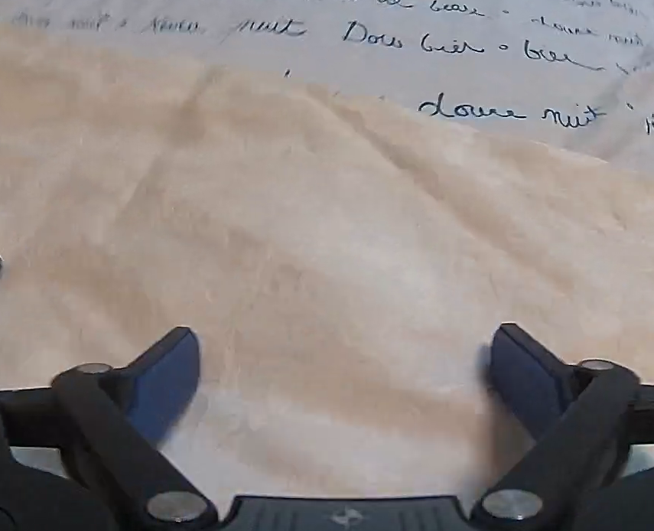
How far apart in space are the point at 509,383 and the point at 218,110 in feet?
0.518

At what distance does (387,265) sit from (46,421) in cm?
12.2

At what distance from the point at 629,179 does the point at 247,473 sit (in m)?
0.191

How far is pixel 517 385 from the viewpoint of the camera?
13.0cm

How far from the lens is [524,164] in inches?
8.44

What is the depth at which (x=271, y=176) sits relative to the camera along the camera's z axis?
0.674 ft

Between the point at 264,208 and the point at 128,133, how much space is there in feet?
0.231

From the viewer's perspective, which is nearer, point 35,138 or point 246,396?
point 246,396

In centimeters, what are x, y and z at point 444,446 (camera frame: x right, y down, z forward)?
(3.0, 4.7, 14.1)

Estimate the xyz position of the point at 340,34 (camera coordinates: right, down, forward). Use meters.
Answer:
(0.007, -0.140, 0.328)

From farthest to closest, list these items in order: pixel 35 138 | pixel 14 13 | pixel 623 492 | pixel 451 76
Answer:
pixel 14 13 > pixel 451 76 > pixel 35 138 > pixel 623 492

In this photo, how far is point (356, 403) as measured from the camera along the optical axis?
152mm

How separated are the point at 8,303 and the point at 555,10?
1.340 ft

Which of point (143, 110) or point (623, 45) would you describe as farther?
point (623, 45)

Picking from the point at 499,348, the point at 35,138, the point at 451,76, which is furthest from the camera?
the point at 451,76

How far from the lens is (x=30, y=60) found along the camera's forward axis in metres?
0.253

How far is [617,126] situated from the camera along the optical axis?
0.882ft

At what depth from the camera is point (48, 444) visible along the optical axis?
0.272 feet

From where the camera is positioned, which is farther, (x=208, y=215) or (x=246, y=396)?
(x=208, y=215)

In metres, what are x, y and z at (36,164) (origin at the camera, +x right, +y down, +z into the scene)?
(-0.119, -0.038, 0.210)

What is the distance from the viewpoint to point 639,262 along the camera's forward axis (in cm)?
19.0

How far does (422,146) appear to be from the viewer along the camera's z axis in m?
0.214

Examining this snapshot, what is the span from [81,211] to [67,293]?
3.5 cm
